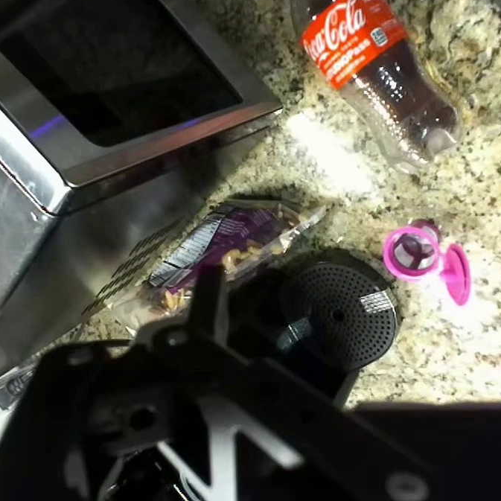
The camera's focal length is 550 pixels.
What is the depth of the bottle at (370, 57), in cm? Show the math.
Real size ≈ 6.9 cm
Edges: (331, 86), (406, 31)
Size in the image = √((406 - 331)² + (86 - 31)²) = 93 px
Distance from the camera = focal length · real size / size in the image = 550 · 6.9 / 93 = 40.8 cm
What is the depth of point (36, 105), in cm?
30.6
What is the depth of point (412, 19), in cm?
45.5
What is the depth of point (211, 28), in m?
0.499
